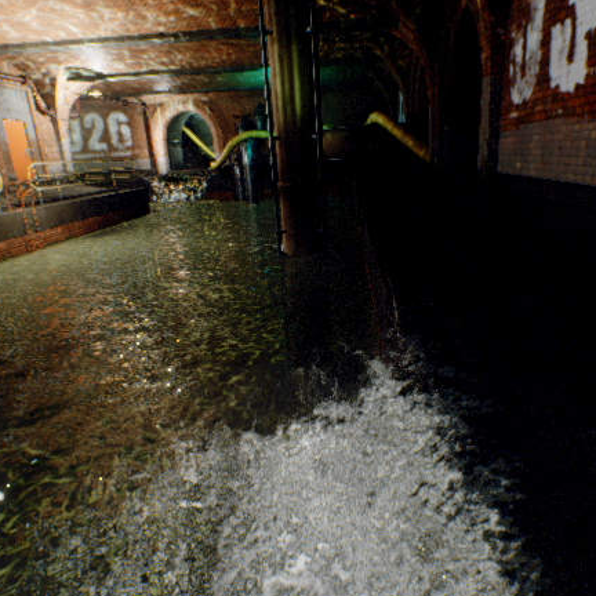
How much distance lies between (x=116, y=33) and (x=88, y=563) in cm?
1222

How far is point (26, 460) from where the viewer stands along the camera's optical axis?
34.1 feet

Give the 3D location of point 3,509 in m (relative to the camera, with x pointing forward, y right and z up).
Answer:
(9.15, -5.74, -4.13)

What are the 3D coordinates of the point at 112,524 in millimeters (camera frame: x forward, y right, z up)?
(8741, -3487, -4284)

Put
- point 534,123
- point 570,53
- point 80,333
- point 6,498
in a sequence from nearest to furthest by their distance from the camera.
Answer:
point 570,53 → point 534,123 → point 6,498 → point 80,333

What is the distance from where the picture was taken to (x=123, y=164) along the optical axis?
27.9m

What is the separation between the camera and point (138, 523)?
8711 millimetres

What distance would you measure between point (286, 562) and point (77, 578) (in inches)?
139

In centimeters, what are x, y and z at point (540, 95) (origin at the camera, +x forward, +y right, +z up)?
(561, 323, 270)

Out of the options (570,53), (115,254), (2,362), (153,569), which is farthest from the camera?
(115,254)

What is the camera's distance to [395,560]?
271 cm

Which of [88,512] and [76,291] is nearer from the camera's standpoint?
[88,512]

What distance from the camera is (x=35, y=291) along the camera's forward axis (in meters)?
13.7

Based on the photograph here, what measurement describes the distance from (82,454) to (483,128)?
10948 millimetres

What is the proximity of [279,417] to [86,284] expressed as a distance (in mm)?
9407

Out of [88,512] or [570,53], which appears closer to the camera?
[570,53]

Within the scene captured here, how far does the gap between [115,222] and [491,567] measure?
18877 mm

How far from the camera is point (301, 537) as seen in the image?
295 inches

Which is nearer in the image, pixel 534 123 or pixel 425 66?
pixel 534 123

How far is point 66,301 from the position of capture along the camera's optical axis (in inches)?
598

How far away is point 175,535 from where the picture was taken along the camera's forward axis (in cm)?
834

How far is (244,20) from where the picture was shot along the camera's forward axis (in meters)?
11.1

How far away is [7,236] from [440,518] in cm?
1395
